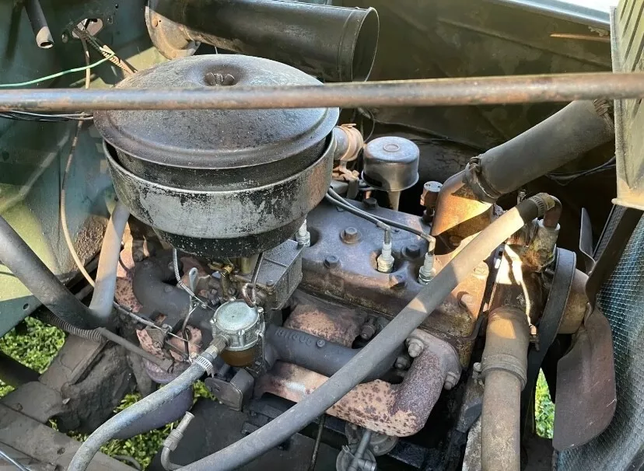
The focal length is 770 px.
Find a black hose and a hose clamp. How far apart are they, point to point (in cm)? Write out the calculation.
Black hose: at (542, 148), depth ≈ 84.4 cm
Hose clamp: at (505, 366), depth ≈ 84.3 cm
Offset across the image ≈ 24.3 cm
Depth offset = 84.4 - 84.3 = 0.1 cm
Distance = √(offset across the image² + depth offset²) = √(24.3² + 0.1²) = 24.3 cm
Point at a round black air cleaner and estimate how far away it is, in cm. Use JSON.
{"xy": [220, 159], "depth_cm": 70.1}
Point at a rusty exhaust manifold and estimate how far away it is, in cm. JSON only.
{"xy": [376, 392], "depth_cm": 93.8}
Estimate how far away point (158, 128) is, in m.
0.72
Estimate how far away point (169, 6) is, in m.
1.03
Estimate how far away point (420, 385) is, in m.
0.92
